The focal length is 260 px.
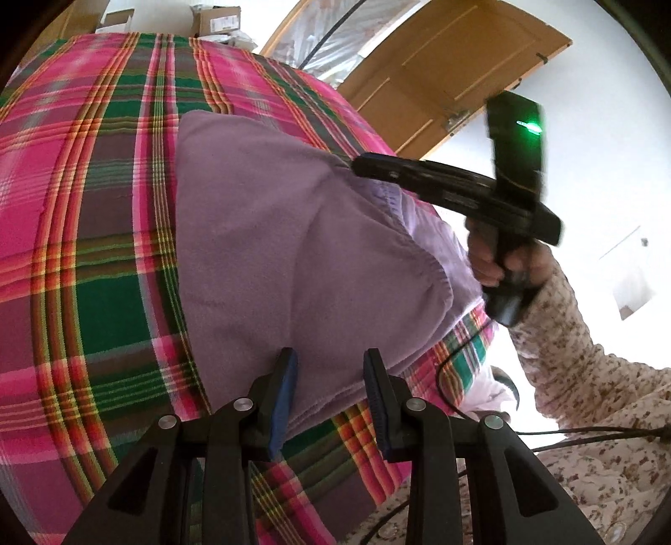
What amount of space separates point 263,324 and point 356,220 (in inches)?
3.98

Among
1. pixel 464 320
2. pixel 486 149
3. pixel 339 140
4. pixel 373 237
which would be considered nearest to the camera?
pixel 373 237

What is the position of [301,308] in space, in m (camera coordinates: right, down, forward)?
(-0.017, 0.010, 0.133)

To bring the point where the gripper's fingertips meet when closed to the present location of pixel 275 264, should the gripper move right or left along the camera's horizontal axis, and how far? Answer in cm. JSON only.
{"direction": "left", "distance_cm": 3.0}

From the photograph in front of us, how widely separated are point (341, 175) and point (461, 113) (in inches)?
53.76

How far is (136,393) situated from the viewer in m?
0.08

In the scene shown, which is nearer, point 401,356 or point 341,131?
point 401,356

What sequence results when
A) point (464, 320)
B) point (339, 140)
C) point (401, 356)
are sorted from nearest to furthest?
point (401, 356)
point (464, 320)
point (339, 140)

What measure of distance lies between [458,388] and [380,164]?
22.2 cm

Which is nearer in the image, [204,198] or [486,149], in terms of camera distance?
[204,198]

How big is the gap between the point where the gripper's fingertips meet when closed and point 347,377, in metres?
0.02

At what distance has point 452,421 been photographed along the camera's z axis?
71mm

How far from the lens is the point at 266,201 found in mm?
138

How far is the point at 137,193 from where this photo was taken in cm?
12.0

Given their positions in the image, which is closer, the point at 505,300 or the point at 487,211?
the point at 487,211

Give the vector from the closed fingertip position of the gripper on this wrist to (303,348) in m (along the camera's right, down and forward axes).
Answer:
(-0.015, -0.005, -0.003)

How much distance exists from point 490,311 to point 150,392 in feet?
0.89

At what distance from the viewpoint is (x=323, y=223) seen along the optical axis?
0.530ft

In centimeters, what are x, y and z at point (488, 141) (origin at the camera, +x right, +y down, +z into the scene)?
(92.3, -88.1, 115.8)

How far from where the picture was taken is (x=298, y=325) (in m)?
0.13

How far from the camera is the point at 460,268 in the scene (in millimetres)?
360

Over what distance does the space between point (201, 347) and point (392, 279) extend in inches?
5.07

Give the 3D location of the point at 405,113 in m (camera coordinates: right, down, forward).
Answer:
(0.434, -1.066, 1.276)

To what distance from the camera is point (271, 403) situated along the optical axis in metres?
0.08

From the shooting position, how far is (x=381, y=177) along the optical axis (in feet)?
0.62

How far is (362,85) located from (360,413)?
204.2cm

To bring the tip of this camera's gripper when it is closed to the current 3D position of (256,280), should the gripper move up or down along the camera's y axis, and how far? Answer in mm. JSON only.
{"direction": "up", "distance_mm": 39}
